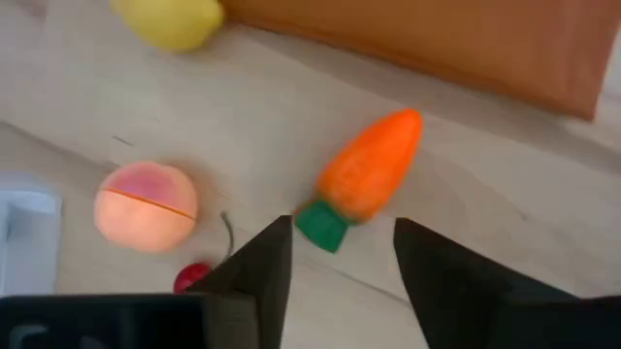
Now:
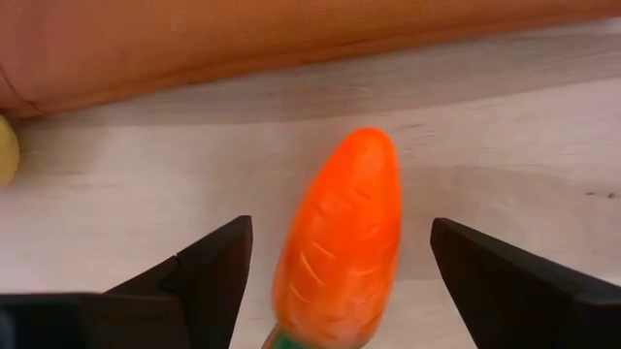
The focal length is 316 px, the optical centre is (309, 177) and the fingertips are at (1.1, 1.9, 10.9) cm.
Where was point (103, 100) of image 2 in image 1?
[272, 29]
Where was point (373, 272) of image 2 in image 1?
[386, 182]
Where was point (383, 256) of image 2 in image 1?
[395, 174]
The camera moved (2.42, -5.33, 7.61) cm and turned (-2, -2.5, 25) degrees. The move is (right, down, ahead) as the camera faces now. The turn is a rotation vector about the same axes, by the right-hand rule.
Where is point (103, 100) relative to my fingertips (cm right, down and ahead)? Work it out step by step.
In image 1: (272, 29)
Lens distortion: small
Corrected for the turn = (272, 29) rotated by (2, 2.5, -25) degrees = (223, 44)
Shift in x = 223 - 103 = 120 px
Pixels from centre = 223 - 309 = -86 px
Depth = (focal length * move right - pixels from centre * move ahead) / shift = (316 * 2.42 - (-86) * 7.61) / 120 = (764.72 - (-654.46)) / 120 = 1419.18 / 120 = 11.8 cm
Right of the camera = (x - centre x) * depth / focal length = (103 - 309) * 11.8 / 316 = -7.7 cm
Down from the camera = (y - centre y) * depth / focal length = (100 - 177) * 11.8 / 316 = -2.9 cm
Offset = (right, down, depth) - fingertips = (-7.7, -2.9, 11.8) - (1.1, 1.9, 10.9) = (-8.8, -4.8, 0.9) cm
If I closed now, would that point be between the fingertips? no
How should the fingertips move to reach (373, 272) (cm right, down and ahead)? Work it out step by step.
In image 1: (386, 182)
Lens distortion: small
Corrected for the turn = (386, 182) rotated by (2, 2.5, -25) degrees = (393, 135)
Shift in y = 135 - 272 = -137 px
Pixels from centre = 135 - 177 = -42 px
Depth = (focal length * move down - pixels from centre * move ahead) / shift = (316 * (-5.33) - (-42) * 7.61) / (-137) = (-1684.28 - (-319.62)) / (-137) = -1364.66 / (-137) = 10.0 cm
Right of the camera = (x - centre x) * depth / focal length = (373 - 309) * 10.0 / 316 = 2.0 cm
Down from the camera = (y - centre y) * depth / focal length = (272 - 177) * 10.0 / 316 = 3.0 cm
Offset = (right, down, depth) - fingertips = (2.0, 3.0, 10.0) - (1.1, 1.9, 10.9) = (0.9, 1.1, -0.9) cm
If I closed now, would that point be between the fingertips? yes
